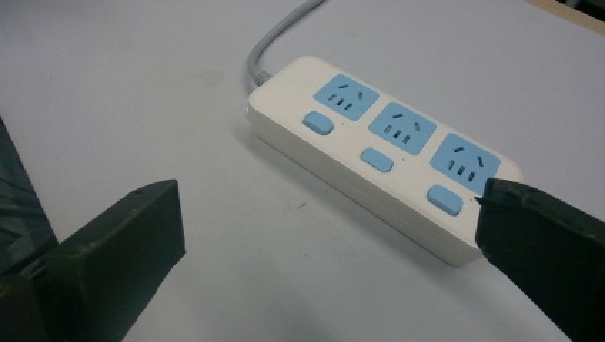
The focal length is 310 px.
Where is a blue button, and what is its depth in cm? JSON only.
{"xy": [441, 197], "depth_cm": 16.5}
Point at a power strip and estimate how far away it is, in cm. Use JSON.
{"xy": [408, 167], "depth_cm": 17.7}
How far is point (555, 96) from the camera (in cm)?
27.1
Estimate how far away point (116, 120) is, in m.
0.221
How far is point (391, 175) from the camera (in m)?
0.174
